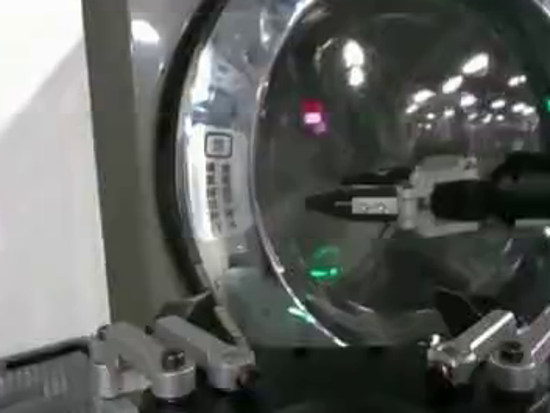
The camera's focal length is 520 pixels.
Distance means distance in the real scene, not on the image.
- Kindly provide the distance between pixel (144, 86) and pixel (137, 5).
- Roughly 7.4 cm
- What's the straight distance from pixel (137, 75) over to pixel (156, 243)?
- Roughly 16.0 cm
- How far off is pixel (88, 267) from whoever took this picture?
- Roughly 122.2 cm
- I'd like to know the distance between pixel (88, 267) and pixel (35, 111).
- Roughly 37.3 cm
- What's the range from the camera to pixel (144, 86)?
- Roughly 48.3 cm
- What's farther from the viewpoint: pixel (10, 324) or pixel (137, 5)?
- Pixel (10, 324)
